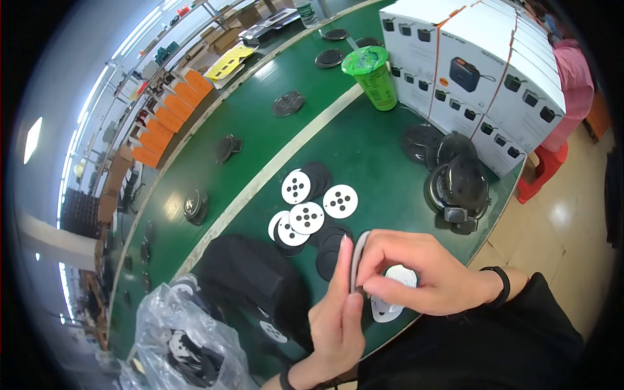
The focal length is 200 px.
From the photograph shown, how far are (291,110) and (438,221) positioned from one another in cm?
41.9

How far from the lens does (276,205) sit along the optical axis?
0.401 metres

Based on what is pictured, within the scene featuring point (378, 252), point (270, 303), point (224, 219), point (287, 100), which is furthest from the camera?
point (287, 100)

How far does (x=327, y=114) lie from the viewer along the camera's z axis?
42.4cm

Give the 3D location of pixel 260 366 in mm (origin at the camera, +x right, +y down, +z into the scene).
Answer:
(-132, 375, 319)

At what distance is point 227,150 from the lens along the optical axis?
484mm

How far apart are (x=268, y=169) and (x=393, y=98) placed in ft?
1.012

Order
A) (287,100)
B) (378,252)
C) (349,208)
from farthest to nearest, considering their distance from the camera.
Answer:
(287,100)
(349,208)
(378,252)

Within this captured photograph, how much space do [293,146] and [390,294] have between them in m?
0.370

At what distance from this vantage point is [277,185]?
41.3 cm

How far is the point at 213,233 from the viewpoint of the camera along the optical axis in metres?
0.438

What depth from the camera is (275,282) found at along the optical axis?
0.296 meters

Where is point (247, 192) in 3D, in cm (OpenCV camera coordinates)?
(-16.4, -2.0, 43.5)

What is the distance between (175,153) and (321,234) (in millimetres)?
667

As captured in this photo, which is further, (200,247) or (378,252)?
(200,247)

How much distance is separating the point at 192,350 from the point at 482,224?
673 mm

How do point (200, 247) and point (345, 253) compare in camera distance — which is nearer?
point (345, 253)

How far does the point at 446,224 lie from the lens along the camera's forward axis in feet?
0.939

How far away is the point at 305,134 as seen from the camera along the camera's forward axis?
0.425 metres

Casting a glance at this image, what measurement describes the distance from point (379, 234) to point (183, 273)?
0.556 metres

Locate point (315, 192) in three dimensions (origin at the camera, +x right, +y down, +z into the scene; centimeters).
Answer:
(-0.6, -1.6, 36.4)

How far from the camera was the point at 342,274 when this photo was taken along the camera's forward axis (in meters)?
0.149
